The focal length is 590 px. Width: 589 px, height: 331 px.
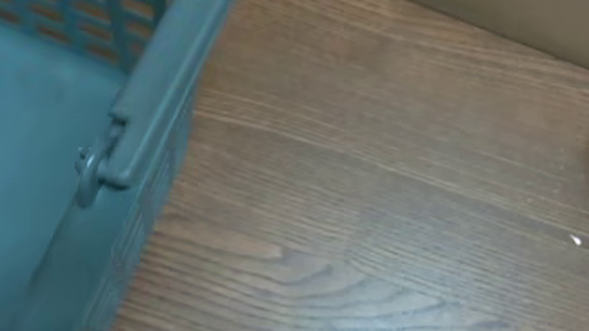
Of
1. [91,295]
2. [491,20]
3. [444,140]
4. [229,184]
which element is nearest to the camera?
[91,295]

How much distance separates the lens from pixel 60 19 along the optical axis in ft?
1.352

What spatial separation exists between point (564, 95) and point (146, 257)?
0.391m

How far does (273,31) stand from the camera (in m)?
0.516

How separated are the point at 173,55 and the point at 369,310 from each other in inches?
12.47

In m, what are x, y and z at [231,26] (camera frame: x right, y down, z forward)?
(-0.052, -0.118, 0.513)

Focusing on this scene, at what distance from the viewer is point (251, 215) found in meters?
0.460

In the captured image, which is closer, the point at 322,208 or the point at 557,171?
the point at 322,208

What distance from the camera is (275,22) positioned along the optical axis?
52.0cm

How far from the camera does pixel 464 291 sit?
45.8 centimetres

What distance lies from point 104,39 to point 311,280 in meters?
0.226

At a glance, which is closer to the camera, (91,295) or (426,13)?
(91,295)

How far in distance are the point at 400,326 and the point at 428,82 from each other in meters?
0.213

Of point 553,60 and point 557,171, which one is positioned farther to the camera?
point 553,60

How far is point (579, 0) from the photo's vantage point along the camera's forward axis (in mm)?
477

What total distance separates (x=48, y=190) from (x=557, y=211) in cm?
40.3

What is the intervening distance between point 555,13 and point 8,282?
0.478 metres

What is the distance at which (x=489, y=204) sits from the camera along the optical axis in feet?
1.592

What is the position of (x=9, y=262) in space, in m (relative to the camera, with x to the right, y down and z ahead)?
(-0.191, 0.066, 0.414)

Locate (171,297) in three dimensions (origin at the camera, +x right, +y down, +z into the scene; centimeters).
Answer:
(-8.8, 9.5, 43.3)

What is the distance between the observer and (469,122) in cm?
50.8

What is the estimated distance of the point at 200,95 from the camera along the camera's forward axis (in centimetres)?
48.9

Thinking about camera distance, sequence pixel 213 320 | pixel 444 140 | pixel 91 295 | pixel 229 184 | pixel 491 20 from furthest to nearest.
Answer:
pixel 491 20
pixel 444 140
pixel 229 184
pixel 213 320
pixel 91 295
